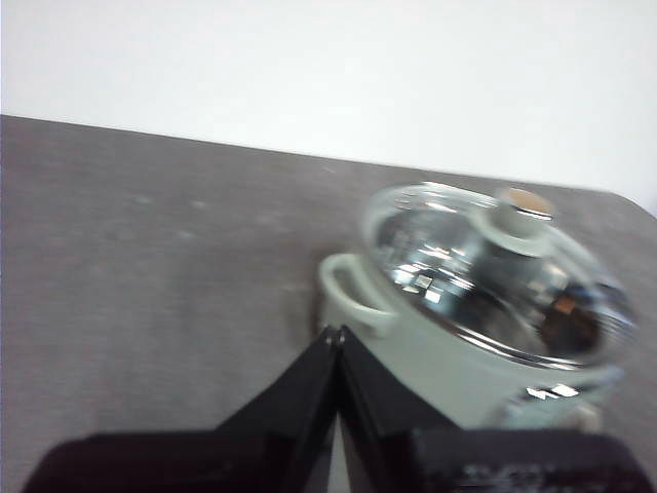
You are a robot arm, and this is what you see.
- how far do the fingers have to go forward to get to the pot handle seen at <351, 297>
Measure in centimeters. Return JSON.
- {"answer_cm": 19.1}
- From the wrist camera, does the pot handle seen at <351, 297> show up left or right of the gripper? Return JSON.
- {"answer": "right"}
